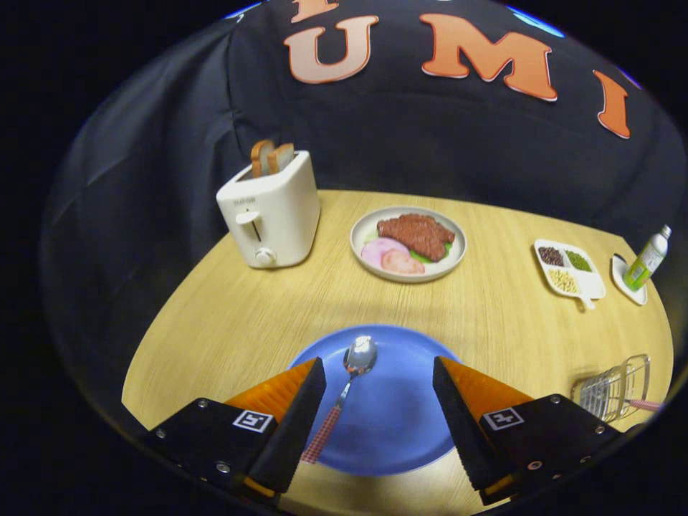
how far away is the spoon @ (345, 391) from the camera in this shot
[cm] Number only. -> 21.7
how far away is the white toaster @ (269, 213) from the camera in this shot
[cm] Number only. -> 32.6
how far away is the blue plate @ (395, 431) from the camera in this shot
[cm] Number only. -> 17.3
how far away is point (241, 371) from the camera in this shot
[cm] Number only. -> 25.8
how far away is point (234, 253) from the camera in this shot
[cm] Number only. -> 45.7
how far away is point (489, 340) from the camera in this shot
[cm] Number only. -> 24.6
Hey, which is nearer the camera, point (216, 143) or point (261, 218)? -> point (261, 218)
